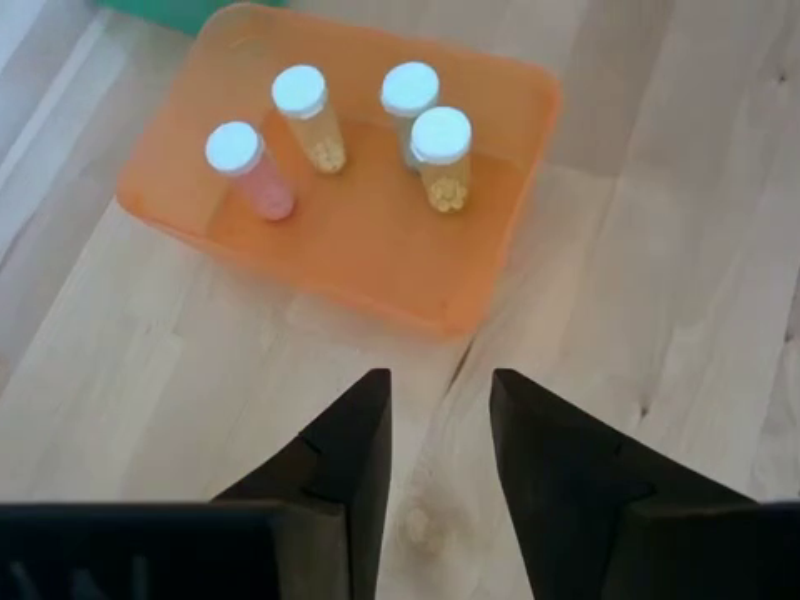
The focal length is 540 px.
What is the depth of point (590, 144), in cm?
30.1
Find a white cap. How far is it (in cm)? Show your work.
Location: (440, 140)
Endpoints: (412, 135), (470, 135)
Apparent span = 470 - 412 = 58 px
True span ≈ 2.6 cm
Depth = focal length · true span / apparent span = 540 · 2.6 / 58 = 24.2 cm
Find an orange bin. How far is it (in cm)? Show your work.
Location: (407, 260)
Endpoints: (170, 91), (518, 212)
Apparent span = √((518 - 170)² + (212 - 91)²) = 368 px
True span ≈ 19.3 cm
Depth = focal length · true span / apparent span = 540 · 19.3 / 368 = 28.3 cm
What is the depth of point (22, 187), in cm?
35.5
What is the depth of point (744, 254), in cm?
27.0
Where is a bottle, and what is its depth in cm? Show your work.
Location: (237, 155)
Endpoints: (236, 187), (268, 155)
Apparent span = √((268 - 236)² + (187 - 155)²) = 45 px
True span ≈ 2.2 cm
Depth = focal length · true span / apparent span = 540 · 2.2 / 45 = 26.4 cm
